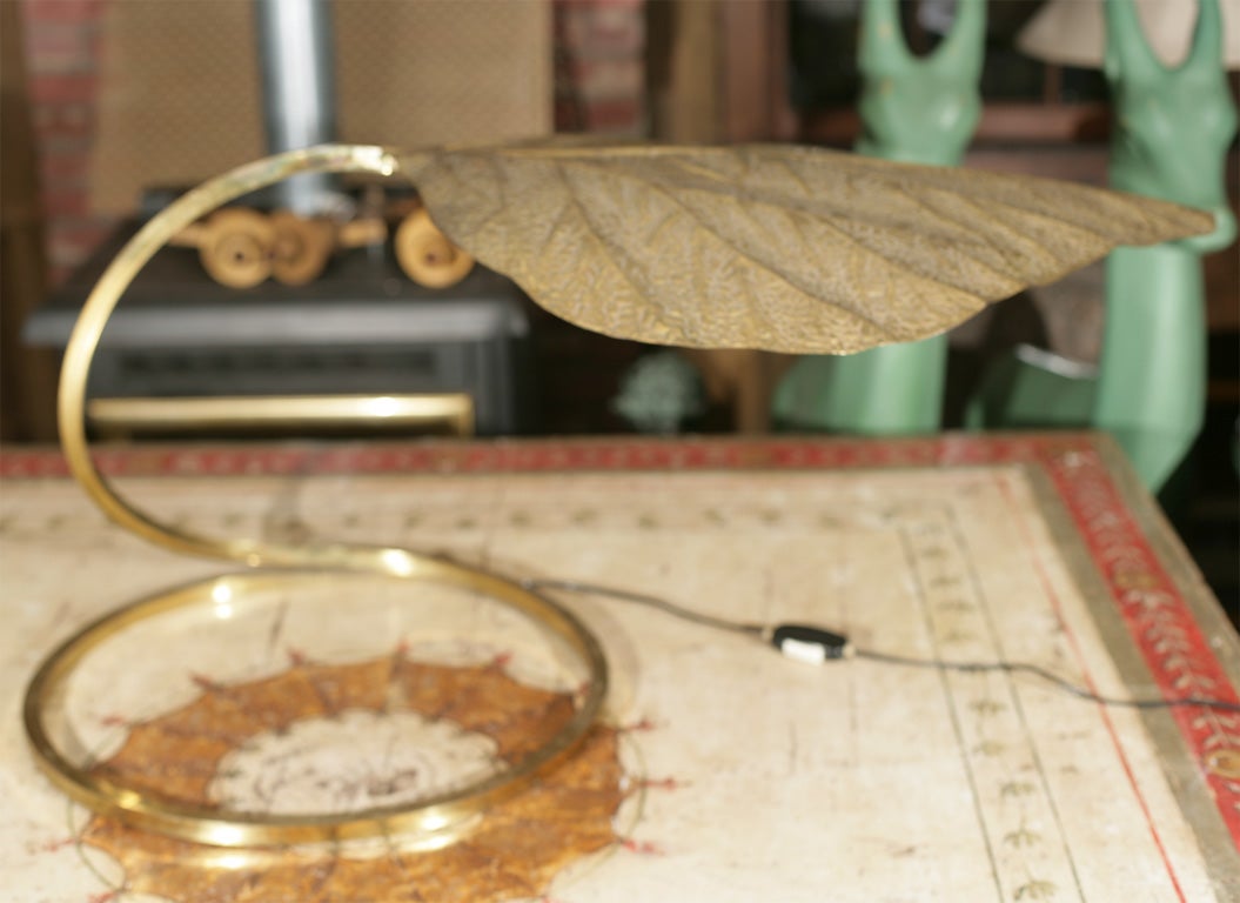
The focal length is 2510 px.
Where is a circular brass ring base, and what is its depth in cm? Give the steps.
Pixel: (307, 828)
Edge pixels: (28, 738), (600, 708)
Apparent size = √((600 - 28)² + (738 - 708)²) = 573 px
True size ≈ 27.9 cm
Distance = focal length × true size / apparent size = 2510 × 27.9 / 573 = 122.2 cm
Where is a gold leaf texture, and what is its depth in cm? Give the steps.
Pixel: (768, 235)
Edge pixels: (433, 218), (1208, 229)
Apparent size = √((1208 - 433)² + (229 - 218)²) = 775 px
True size ≈ 35.6 cm
Distance = focal length × true size / apparent size = 2510 × 35.6 / 775 = 115.3 cm
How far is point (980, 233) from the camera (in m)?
1.156
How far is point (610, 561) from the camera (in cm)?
146.2
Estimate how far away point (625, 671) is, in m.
1.335
